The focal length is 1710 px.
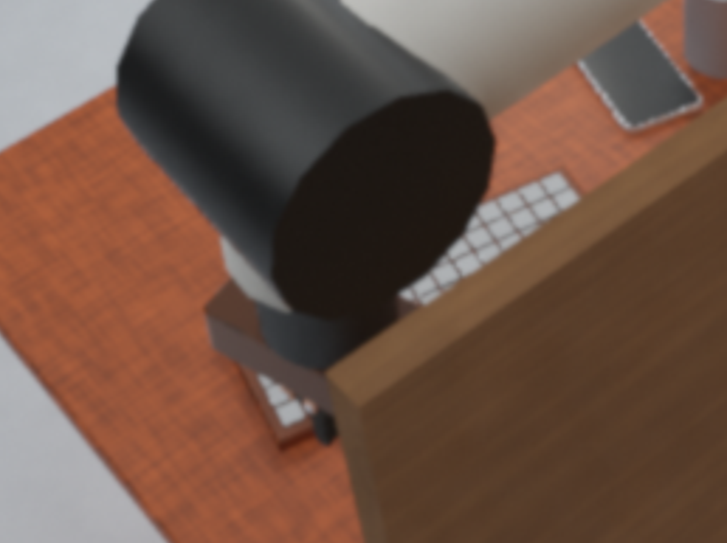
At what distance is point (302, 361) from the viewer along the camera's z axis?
0.774m

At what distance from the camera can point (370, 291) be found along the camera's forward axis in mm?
699

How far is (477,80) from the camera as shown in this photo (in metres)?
0.689

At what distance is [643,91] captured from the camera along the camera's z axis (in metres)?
1.393

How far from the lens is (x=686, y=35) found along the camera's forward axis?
55.19 inches

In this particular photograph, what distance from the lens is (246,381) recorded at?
49.19 inches

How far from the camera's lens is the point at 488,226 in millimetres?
1310

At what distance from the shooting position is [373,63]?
650 mm
